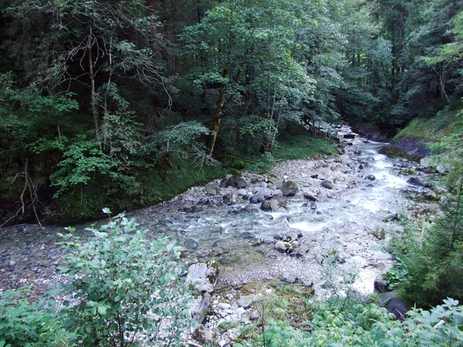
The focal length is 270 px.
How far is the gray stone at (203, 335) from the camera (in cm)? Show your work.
Opposite edges: (194, 331), (214, 338)
Physical span ≈ 33.9 cm
Apparent span = √((214 − 194)² + (338 − 331)²) = 21 px
Depth = focal length × physical span / apparent span = 270 × 33.9 / 21 = 435.9 cm
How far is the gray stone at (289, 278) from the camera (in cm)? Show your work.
Opposite edges: (282, 274), (297, 281)
Physical span ≈ 36.1 cm
Apparent span = √((297 − 282)² + (281 − 274)²) = 17 px
Depth = focal length × physical span / apparent span = 270 × 36.1 / 17 = 573.4 cm
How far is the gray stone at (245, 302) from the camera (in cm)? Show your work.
Opposite edges: (236, 301), (253, 301)
Physical span ≈ 31.8 cm
Apparent span = 253 − 236 = 17 px
Depth = focal length × physical span / apparent span = 270 × 31.8 / 17 = 505.1 cm
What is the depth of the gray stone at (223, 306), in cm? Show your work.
Opposite edges: (216, 305), (231, 306)
Physical span ≈ 27.4 cm
Apparent span = √((231 − 216)² + (306 − 305)²) = 15 px
Depth = focal length × physical span / apparent span = 270 × 27.4 / 15 = 493.2 cm
